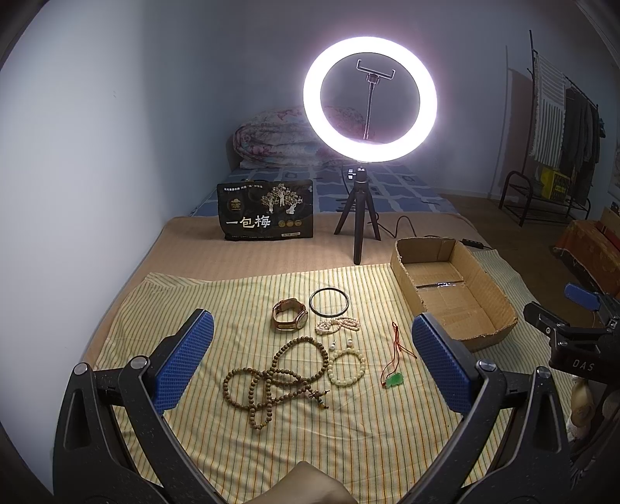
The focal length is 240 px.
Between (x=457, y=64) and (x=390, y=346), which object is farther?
(x=457, y=64)

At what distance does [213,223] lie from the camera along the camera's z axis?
66.1 cm

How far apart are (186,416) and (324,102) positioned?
574 millimetres

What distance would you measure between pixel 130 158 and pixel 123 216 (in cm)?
14.7

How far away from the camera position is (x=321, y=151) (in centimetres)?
118.2

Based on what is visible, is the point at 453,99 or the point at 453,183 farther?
the point at 453,183

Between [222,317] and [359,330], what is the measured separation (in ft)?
0.76

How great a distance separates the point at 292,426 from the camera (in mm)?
234

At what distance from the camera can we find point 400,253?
1.574ft

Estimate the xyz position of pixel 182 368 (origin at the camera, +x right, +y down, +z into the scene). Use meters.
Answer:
(-0.050, 0.048, 0.074)

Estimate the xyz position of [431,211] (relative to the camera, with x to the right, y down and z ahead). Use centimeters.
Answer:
(42.8, -11.9, 76.3)

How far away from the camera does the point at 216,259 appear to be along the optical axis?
525 millimetres

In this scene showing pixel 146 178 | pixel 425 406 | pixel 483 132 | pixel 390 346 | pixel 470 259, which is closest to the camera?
pixel 425 406

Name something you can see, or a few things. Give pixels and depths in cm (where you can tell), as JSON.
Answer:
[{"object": "striped cloth", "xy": [233, 446]}, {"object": "black snack bag", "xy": [266, 209], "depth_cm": 56.1}, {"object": "bed", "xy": [271, 252], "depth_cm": 55.0}, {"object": "small black tripod", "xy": [359, 217], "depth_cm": 50.4}, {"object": "rolled flowery blanket", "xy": [271, 142], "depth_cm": 113.5}, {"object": "dark bangle", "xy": [328, 302]}]

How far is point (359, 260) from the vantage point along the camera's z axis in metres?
0.52

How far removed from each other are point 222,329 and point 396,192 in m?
0.82

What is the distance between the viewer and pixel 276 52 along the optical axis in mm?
1099

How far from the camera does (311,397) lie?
264 mm
